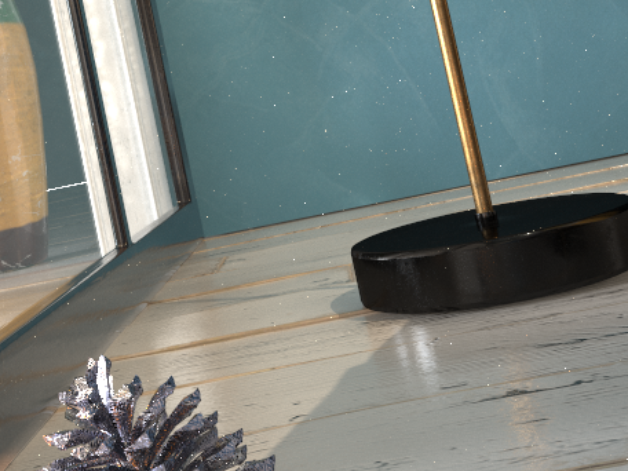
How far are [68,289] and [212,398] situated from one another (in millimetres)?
230

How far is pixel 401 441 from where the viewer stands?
2.08 feet

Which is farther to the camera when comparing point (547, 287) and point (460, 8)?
point (460, 8)

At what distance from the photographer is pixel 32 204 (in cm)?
94

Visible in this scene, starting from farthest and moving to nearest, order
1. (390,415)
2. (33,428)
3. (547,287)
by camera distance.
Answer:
1. (547,287)
2. (33,428)
3. (390,415)

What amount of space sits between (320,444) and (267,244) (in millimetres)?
1070

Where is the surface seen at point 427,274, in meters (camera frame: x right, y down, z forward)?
(0.08, 0.03, 0.94)

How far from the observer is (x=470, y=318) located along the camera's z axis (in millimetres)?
915

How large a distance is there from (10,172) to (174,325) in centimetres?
28

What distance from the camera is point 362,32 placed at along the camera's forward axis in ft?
6.39

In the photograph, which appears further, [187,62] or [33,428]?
[187,62]

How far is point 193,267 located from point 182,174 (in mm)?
323

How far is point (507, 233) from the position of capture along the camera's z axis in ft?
3.06

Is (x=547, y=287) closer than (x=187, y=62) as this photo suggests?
Yes

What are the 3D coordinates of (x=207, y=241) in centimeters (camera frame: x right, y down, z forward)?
(-17, 1, 194)

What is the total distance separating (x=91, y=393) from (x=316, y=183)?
5.08 ft

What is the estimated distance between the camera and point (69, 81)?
117cm

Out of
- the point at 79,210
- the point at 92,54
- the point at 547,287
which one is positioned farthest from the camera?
the point at 92,54

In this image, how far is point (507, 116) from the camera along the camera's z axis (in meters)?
1.96

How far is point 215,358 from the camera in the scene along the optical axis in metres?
0.95

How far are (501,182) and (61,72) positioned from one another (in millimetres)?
945

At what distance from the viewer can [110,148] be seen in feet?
4.28

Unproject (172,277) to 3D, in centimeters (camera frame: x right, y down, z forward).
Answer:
(-18, 5, 154)
